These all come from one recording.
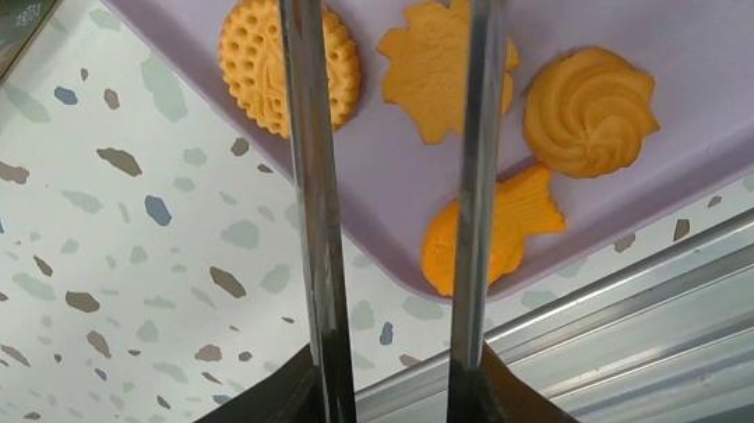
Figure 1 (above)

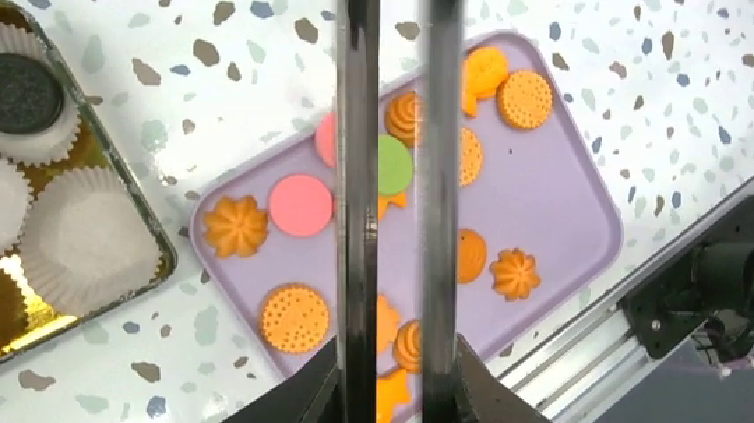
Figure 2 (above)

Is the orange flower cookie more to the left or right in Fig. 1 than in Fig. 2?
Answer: Right.
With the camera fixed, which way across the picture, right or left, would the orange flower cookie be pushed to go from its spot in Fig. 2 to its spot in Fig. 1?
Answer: Right.
